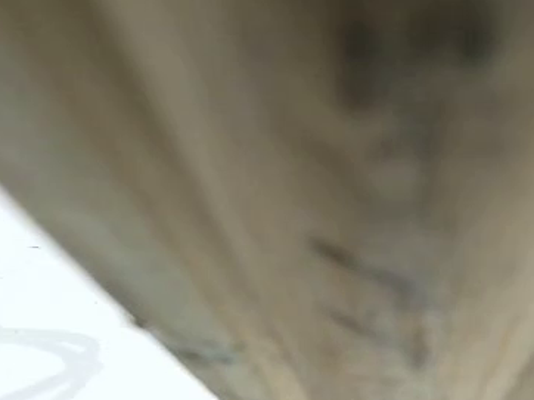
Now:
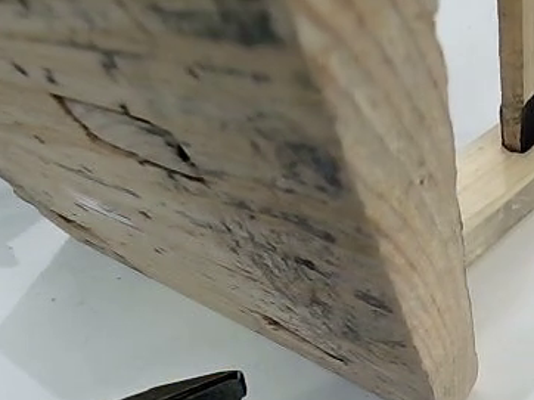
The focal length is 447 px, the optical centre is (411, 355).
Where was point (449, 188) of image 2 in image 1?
moved
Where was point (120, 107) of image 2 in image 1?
moved
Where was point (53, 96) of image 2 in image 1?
moved
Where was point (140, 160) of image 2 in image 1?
moved
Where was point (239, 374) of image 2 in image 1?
on the gripper
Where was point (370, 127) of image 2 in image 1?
moved
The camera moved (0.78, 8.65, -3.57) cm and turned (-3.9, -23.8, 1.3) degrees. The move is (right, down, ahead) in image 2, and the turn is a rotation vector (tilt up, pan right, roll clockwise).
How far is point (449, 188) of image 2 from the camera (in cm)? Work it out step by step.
Same point in image 1: it moved, so can't triangulate
Depth by eye: about 7.8 cm
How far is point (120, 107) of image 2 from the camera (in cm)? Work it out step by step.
Same point in image 1: it moved, so can't triangulate
Depth by eye: about 6.8 cm
